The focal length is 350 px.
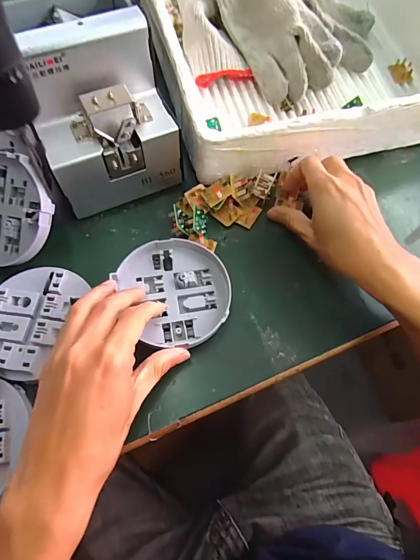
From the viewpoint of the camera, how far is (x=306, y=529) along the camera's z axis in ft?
1.321

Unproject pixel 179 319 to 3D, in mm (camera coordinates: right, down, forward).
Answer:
(-27, 35, 314)

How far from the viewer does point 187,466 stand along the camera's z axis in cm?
67.8

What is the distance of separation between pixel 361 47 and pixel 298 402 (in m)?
0.481

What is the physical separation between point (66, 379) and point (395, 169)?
41.6 cm

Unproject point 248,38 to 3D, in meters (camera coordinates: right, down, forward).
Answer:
(0.045, -0.287, 0.415)

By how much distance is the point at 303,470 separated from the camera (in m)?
0.454

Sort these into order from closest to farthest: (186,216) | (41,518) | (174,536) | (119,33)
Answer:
(41,518) < (119,33) < (186,216) < (174,536)

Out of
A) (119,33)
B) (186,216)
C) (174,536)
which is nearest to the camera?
(119,33)

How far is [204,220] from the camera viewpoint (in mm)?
367

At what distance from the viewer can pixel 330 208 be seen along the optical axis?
1.002 feet

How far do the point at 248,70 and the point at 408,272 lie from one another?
303mm

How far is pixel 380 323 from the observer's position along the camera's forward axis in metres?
0.327

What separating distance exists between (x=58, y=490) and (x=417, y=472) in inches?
33.93

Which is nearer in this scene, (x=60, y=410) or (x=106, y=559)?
(x=60, y=410)

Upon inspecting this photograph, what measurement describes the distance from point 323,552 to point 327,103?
0.512 metres

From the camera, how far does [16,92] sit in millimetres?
176

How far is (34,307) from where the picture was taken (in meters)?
0.307

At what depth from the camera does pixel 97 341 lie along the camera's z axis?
241 millimetres

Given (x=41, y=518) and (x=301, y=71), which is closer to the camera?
(x=41, y=518)

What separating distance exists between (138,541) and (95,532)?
0.055 metres

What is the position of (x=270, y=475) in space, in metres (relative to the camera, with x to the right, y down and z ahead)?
(0.079, 0.257, 0.460)
